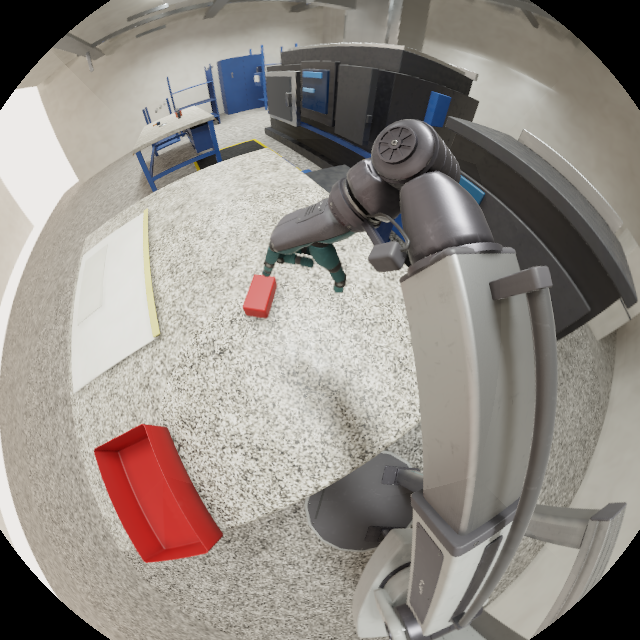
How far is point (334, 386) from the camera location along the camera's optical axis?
570 mm

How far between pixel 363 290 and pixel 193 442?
0.662m

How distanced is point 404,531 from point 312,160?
356.9 cm

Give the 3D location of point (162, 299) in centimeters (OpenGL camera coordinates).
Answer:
(-54.9, 7.1, -67.2)

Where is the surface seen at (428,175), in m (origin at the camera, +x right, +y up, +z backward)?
(0.078, 0.104, -0.130)

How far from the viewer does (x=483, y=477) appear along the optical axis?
0.104 meters

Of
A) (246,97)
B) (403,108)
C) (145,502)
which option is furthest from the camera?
(246,97)

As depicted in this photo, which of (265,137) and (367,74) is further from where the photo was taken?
(265,137)

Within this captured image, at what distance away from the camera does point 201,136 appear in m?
2.255

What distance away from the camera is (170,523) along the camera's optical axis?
0.357m

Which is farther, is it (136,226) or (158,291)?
(136,226)

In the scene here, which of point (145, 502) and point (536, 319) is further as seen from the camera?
point (145, 502)

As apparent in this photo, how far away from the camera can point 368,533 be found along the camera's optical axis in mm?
788

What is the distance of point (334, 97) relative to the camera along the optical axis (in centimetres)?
142.9

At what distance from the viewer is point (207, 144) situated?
95.15 inches

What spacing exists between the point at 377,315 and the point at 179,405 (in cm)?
62.6

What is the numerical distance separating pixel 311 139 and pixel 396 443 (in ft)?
11.779

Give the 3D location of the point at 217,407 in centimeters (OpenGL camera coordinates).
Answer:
(-26.7, -22.8, -53.1)

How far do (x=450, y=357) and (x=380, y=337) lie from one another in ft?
1.684

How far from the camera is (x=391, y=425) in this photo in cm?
52.5

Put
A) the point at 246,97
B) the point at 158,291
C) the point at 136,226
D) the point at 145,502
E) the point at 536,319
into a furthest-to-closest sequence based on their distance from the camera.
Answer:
the point at 246,97 > the point at 136,226 > the point at 158,291 > the point at 145,502 > the point at 536,319

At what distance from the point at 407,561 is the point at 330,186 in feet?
5.649

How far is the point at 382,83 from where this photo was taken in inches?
46.66
